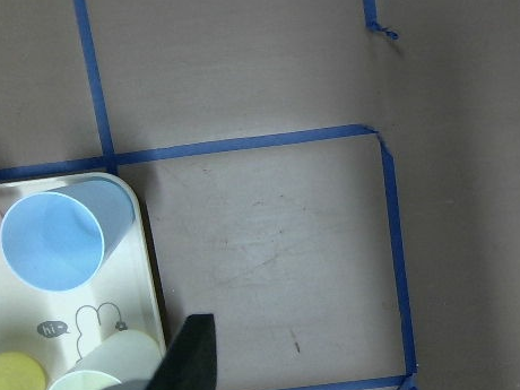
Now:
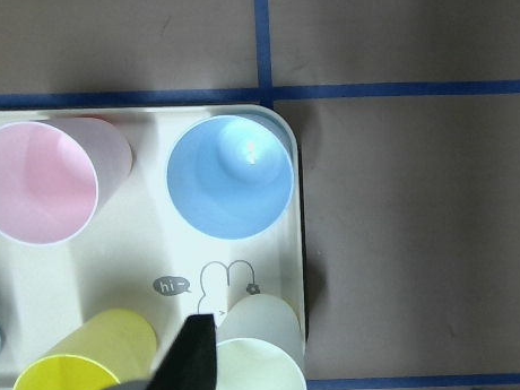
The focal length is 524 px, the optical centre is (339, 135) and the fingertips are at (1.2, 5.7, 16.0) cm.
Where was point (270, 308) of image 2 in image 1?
[136, 341]
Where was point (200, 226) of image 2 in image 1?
[38, 282]
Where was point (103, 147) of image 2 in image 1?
out of view
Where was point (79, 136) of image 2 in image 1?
out of view
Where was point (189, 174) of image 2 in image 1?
[34, 237]
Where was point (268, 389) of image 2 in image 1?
out of view
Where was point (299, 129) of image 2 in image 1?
[142, 188]
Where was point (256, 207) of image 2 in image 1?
[95, 259]
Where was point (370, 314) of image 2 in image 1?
[224, 339]
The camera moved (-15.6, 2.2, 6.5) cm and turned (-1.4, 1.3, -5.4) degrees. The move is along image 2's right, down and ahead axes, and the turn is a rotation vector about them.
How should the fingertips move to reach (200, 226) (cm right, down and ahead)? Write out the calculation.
Match in image 1: (38, 282)
Lens distortion: small
With the camera's turn undone = (38, 282) rotated by (1.4, -1.3, 5.4) degrees = (12, 241)
Shift in x = 12 − 200 = -188 px
Pixels from centre = 12 − 339 = -327 px
Depth = (focal length × move right − pixels from centre × move ahead) / shift = (524 × (-15.6) − (-327) × 6.5) / (-188) = (-8174.4 − (-2125.5)) / (-188) = -6048.9 / (-188) = 32.2 cm
Right of the camera = (x − centre x) × depth / focal length = (200 − 339) × 32.2 / 524 = -8.5 cm
Down from the camera = (y − centre y) × depth / focal length = (226 − 135) × 32.2 / 524 = 5.6 cm
Offset = (right, down, depth) − fingertips = (-8.5, 5.6, 32.2) − (1.2, 5.7, 16.0) = (-9.7, -0.1, 16.2) cm
Between the fingers? no
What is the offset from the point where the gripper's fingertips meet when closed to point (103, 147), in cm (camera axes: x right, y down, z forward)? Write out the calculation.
Match in image 1: out of view, so can't triangulate
Estimated depth ≈ 33.2 cm
Right of the camera = (x − centre x) × depth / focal length = (103 − 339) × 33.2 / 524 = -15.0 cm
Down from the camera = (y − centre y) × depth / focal length = (147 − 135) × 33.2 / 524 = 0.8 cm
Offset = (right, down, depth) − fingertips = (-15.0, 0.8, 33.2) − (1.2, 5.7, 16.0) = (-16.2, -4.9, 17.2) cm
Between the fingers? no
